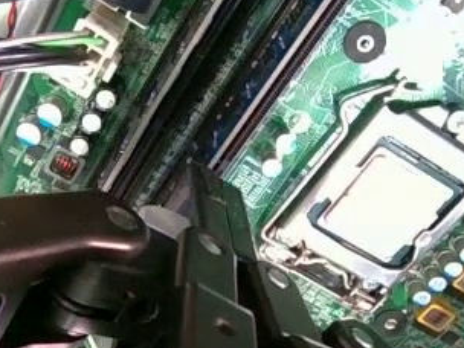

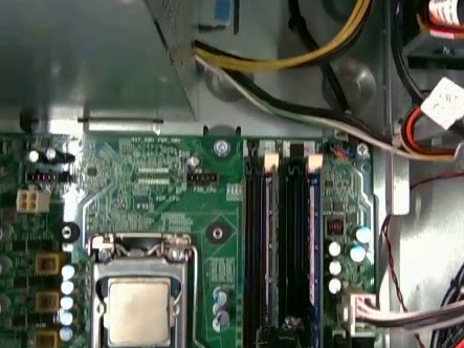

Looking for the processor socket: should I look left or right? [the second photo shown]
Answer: left
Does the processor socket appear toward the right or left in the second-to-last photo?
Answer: right
